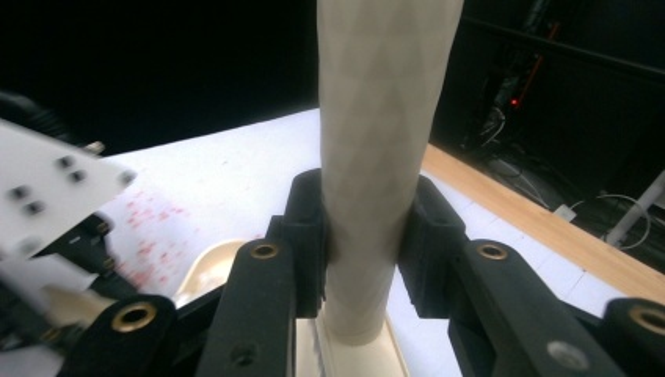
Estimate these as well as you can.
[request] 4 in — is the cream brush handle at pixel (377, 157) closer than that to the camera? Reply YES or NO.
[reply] YES.
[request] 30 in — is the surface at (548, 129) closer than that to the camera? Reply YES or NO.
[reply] NO.
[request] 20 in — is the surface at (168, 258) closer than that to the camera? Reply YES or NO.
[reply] YES.
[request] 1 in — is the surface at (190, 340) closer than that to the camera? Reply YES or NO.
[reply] NO.
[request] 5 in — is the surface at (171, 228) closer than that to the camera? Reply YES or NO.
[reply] NO.
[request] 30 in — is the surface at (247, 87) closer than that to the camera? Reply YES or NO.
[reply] NO.
